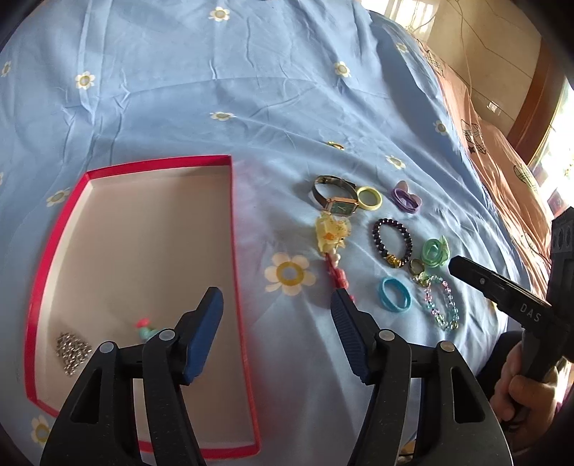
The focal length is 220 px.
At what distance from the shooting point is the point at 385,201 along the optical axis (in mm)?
278

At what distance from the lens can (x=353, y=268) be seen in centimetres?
21.1

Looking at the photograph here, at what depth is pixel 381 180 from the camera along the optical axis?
30.0 cm

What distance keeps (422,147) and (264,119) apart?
1.387ft

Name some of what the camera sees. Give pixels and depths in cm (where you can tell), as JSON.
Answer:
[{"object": "dark bead bracelet", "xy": [393, 244]}, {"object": "red tray", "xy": [233, 229], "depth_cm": 18.1}, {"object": "blue hair tie", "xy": [393, 299]}, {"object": "silver chain", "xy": [72, 353]}, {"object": "yellow ring", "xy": [370, 197]}, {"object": "pastel bead bracelet", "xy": [440, 301]}]

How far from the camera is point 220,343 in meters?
0.15

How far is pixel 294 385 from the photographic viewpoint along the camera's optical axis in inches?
5.23

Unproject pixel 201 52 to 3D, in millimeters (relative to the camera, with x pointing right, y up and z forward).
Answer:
(-160, 389, 328)

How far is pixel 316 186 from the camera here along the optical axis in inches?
10.74

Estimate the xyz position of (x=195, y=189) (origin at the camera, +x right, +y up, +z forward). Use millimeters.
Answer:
(-95, 55, 243)

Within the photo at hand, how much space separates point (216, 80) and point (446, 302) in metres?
0.54

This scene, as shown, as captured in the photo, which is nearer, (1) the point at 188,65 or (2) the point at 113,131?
(2) the point at 113,131

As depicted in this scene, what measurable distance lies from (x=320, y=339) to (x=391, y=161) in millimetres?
355

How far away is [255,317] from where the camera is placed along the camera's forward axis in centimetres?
16.7

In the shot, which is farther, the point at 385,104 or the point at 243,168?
the point at 385,104

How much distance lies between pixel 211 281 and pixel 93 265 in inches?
5.22

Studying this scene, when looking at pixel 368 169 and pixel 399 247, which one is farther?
pixel 368 169

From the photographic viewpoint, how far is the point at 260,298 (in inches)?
7.06
